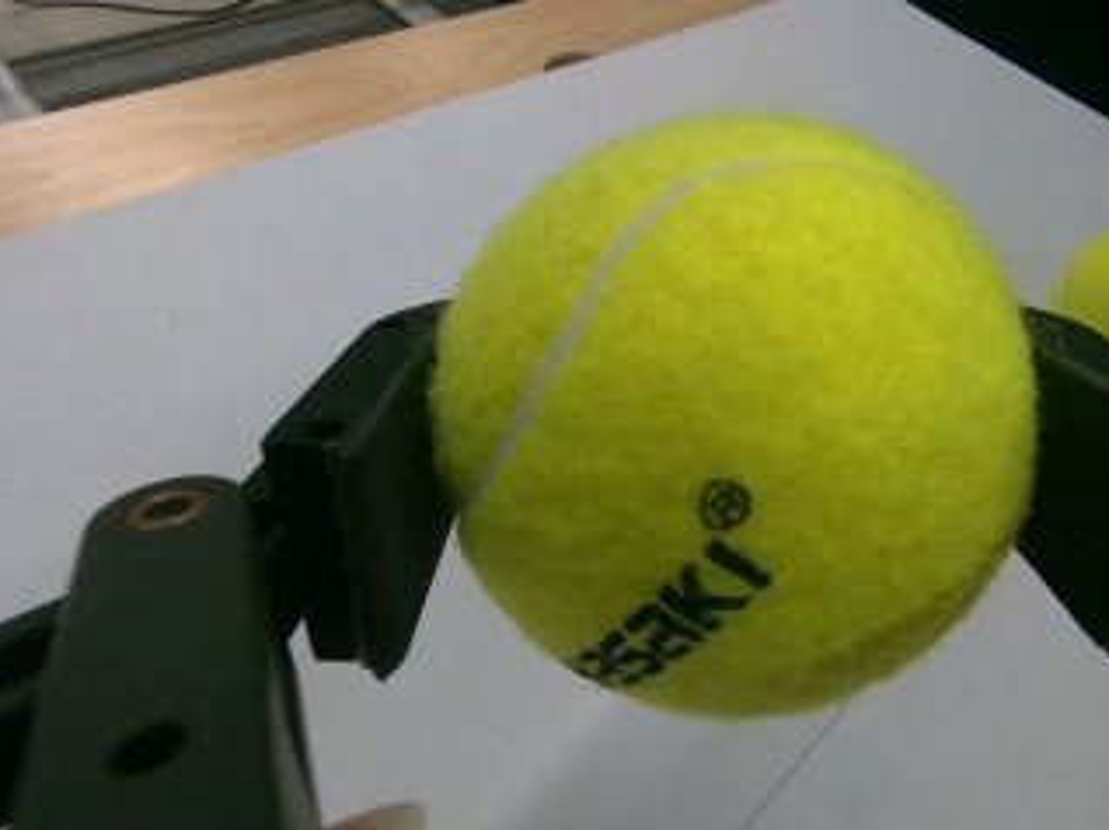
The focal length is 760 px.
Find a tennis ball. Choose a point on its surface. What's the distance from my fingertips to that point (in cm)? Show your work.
Where the fingertips would meet: pixel (703, 385), depth ≈ 10.8 cm
Tennis ball: pixel (734, 392), depth ≈ 6.9 cm
Ahead = object depth − fingertip depth = 6.9 − 10.8 = -3.9 cm
Right of the fingertips ≈ 0.1 cm
Down from the fingertips ≈ 0.2 cm
Total distance = √(ahead² + right² + down²) = √((-3.9)² + 0.1² + 0.2²) = 3.9 cm
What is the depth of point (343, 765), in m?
0.18
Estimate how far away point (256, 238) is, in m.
0.28
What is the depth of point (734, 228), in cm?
7.1
